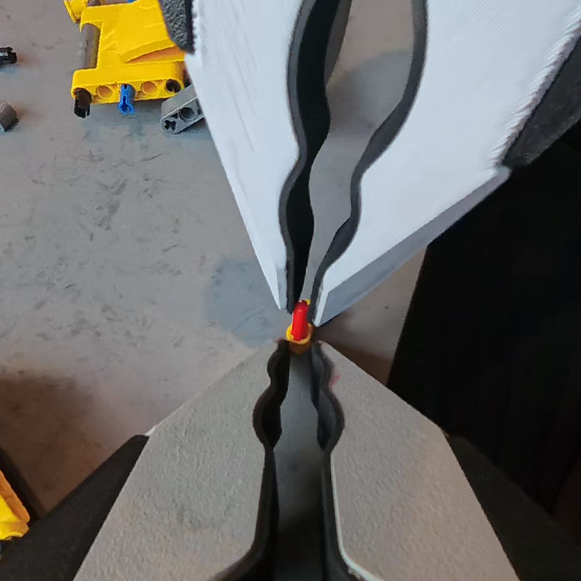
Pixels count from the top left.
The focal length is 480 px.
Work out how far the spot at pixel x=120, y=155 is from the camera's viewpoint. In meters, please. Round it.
0.19 meters.
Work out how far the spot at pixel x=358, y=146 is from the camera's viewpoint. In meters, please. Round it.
0.19 meters.
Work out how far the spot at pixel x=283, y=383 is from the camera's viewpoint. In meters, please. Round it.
0.12 meters.
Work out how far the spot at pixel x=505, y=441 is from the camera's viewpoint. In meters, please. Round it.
0.23 meters.
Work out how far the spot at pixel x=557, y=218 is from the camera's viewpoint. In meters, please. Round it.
0.27 meters.
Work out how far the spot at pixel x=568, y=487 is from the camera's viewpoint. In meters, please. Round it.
0.20 meters.
